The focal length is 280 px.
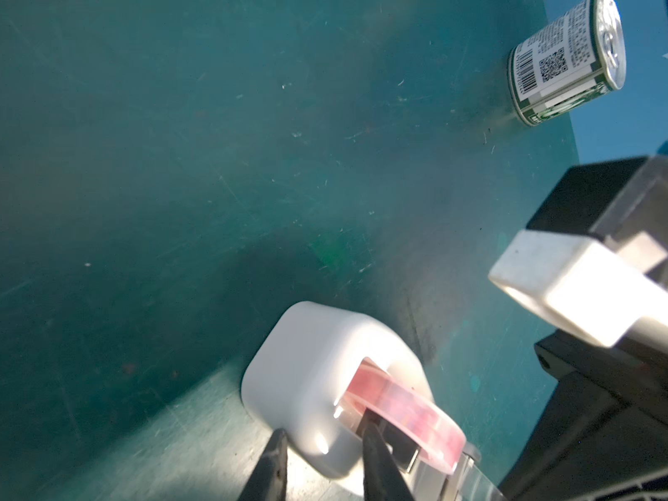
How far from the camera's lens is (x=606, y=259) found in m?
0.07

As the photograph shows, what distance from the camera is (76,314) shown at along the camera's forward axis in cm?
9.0

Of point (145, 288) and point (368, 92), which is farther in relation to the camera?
point (368, 92)

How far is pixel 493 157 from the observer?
0.771 feet

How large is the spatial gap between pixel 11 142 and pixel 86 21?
0.154 ft

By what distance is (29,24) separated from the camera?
0.290 feet

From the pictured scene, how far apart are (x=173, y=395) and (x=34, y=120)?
9.8cm

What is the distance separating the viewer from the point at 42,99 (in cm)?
8.9

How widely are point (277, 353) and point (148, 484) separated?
6.1 centimetres

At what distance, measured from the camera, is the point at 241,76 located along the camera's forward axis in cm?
12.5

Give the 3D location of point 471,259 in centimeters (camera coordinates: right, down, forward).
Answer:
(10.2, 0.6, 21.1)

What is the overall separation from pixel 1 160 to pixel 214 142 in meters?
0.06

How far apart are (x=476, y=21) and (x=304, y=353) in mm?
273

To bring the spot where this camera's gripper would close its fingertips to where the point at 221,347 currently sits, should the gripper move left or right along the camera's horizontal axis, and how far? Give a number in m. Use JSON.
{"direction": "left", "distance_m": 0.044}

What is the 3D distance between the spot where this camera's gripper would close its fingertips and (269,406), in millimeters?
22

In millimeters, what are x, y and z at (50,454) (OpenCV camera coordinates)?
(-90, 60, 84)

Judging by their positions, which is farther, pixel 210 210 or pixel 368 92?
pixel 368 92

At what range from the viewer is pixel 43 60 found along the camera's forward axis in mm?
90

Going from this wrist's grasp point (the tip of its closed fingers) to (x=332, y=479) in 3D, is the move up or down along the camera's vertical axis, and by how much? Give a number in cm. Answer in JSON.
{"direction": "down", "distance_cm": 1.9}

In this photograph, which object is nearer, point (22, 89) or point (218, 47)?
point (22, 89)

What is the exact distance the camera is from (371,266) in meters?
0.16

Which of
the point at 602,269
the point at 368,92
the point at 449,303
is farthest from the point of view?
the point at 449,303

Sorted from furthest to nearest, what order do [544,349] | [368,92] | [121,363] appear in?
[368,92] > [544,349] > [121,363]

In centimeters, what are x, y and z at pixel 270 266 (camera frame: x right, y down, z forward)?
(-2.9, 0.7, 12.7)

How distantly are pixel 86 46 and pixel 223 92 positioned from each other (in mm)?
45

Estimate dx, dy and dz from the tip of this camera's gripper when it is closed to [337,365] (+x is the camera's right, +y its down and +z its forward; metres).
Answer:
(0.004, -0.015, 0.002)

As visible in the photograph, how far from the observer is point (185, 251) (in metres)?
0.11
